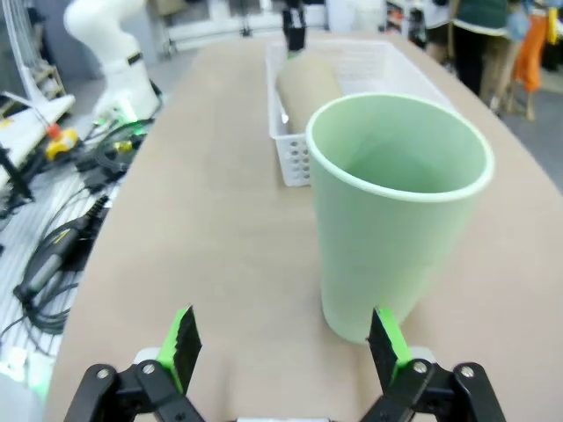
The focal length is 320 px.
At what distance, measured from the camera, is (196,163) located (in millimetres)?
396

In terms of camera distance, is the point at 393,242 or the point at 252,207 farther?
the point at 252,207

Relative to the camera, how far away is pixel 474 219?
11.82 inches

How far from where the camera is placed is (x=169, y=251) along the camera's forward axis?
300mm

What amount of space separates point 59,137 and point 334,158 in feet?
2.676

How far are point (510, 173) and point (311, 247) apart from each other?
0.973ft

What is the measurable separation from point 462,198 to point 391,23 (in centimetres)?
320.9

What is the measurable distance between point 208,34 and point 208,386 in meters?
4.075

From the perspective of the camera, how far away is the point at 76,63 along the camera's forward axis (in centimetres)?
333.0

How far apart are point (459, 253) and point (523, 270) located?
0.075 metres

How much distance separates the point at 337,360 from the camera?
0.219 meters

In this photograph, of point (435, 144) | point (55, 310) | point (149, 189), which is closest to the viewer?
point (435, 144)

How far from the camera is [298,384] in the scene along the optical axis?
0.683 feet

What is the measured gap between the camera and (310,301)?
255mm

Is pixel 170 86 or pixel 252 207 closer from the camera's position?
pixel 252 207

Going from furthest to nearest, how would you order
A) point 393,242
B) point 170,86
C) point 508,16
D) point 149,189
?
point 170,86 > point 508,16 > point 149,189 > point 393,242

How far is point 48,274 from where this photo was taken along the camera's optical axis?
416 mm

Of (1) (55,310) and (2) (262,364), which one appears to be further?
(1) (55,310)

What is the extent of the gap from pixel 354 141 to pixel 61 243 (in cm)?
50.2

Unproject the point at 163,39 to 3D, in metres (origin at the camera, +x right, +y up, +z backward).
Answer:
(-1.449, 2.203, -3.204)

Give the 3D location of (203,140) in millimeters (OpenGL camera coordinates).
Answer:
(-114, 117, -435)

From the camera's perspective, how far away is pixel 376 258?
0.444ft

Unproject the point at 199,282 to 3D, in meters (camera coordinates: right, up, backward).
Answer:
(-0.075, -0.054, -0.273)
